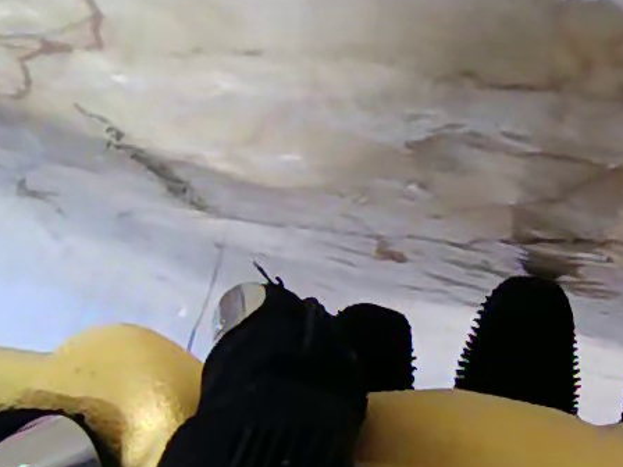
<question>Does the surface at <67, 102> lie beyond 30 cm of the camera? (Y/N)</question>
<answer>N</answer>
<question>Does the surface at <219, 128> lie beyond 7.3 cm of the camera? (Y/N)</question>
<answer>Y</answer>
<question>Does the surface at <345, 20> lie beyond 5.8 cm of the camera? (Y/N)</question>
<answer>Y</answer>
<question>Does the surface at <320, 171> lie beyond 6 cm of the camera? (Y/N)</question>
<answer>Y</answer>
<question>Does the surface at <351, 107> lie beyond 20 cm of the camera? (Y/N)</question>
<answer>N</answer>
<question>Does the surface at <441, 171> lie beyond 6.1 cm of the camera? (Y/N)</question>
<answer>Y</answer>
